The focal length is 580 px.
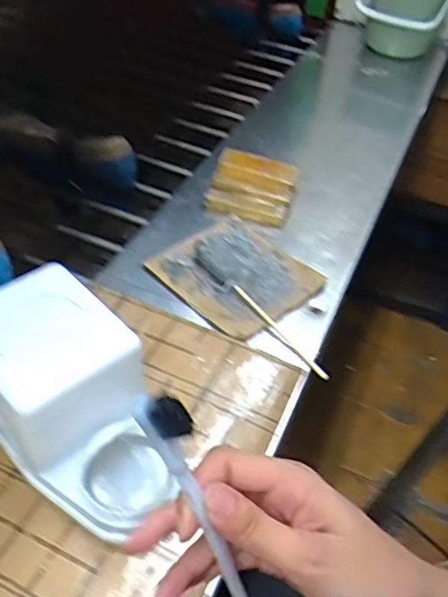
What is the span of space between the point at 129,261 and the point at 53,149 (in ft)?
0.75

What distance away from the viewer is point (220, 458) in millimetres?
286

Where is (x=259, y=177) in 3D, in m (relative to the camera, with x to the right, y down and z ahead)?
(0.043, -0.148, 0.708)

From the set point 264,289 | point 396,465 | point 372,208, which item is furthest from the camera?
point 396,465

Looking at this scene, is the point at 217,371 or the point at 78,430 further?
the point at 217,371

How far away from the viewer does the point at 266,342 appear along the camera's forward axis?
0.55 metres

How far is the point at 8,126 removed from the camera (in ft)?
2.46

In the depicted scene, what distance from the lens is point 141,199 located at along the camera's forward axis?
777mm

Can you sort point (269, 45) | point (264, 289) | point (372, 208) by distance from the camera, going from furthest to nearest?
point (269, 45), point (372, 208), point (264, 289)

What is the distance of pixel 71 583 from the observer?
37.6 centimetres

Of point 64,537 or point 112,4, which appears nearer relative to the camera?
point 64,537

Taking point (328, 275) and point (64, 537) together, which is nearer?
point (64, 537)

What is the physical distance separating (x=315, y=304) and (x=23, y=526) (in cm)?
34.2

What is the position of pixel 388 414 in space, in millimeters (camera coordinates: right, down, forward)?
(432, 307, 1515)

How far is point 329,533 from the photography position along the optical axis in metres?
0.28

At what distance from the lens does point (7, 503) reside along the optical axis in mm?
408

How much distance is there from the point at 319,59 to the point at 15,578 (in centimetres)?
107.6

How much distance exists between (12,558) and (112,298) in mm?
260

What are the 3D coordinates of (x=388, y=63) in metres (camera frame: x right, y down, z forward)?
(0.310, -0.441, 1.094)

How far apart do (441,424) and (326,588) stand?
1.00m

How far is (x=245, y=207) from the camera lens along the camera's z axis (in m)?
0.69

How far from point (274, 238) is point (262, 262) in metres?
0.05

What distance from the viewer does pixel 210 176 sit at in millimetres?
720
